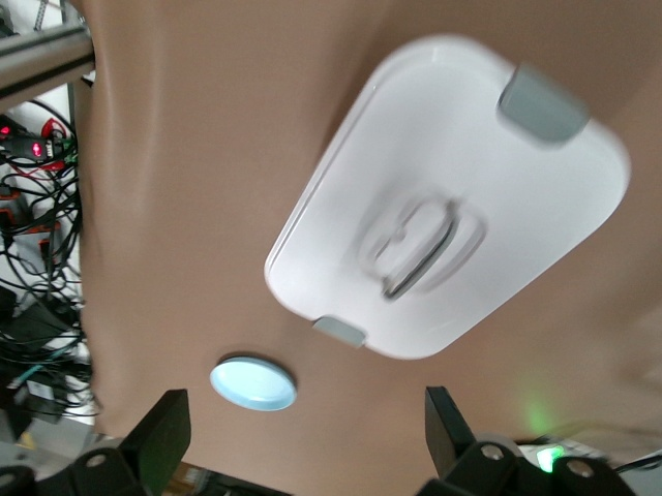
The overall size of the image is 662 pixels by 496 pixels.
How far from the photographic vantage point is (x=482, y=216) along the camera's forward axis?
1.174 ft

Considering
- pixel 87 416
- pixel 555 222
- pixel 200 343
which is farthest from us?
pixel 87 416

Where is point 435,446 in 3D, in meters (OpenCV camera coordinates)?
(0.034, 0.065, 0.131)

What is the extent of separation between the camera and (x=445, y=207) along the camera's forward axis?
35.8cm

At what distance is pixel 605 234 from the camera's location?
0.525 metres

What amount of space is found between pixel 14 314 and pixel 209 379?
43.9 cm

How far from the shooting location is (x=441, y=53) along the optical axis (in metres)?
0.282

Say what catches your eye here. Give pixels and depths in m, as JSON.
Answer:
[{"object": "box", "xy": [498, 124], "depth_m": 0.303}]

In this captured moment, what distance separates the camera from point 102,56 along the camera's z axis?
1.500 ft

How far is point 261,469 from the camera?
1174 millimetres

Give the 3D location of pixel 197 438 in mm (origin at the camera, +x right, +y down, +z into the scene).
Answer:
(-379, 526, 1105)

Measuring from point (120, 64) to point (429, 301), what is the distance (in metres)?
0.447

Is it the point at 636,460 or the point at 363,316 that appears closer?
the point at 363,316

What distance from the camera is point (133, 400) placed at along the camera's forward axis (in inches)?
40.00

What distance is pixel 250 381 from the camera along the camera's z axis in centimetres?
85.9

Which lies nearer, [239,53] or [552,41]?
[552,41]

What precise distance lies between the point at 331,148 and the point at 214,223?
0.323 meters

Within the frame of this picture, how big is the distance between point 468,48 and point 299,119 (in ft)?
0.807
